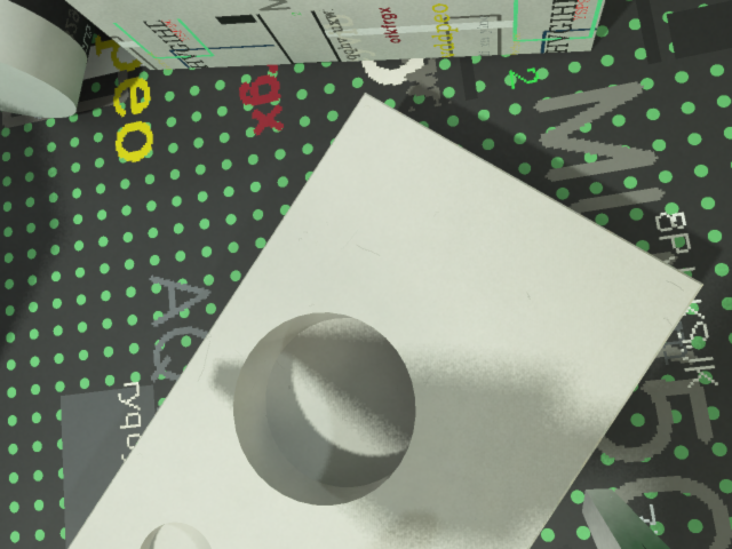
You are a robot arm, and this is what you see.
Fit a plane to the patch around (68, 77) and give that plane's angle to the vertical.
12 deg

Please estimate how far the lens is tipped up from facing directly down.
15 deg

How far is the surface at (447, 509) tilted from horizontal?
0 deg

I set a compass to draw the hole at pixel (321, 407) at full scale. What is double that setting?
1.7 inches

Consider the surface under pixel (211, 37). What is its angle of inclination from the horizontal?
90 deg

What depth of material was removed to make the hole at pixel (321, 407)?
0.8 inches

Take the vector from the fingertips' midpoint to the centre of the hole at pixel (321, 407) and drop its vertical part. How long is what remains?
0.6 inches

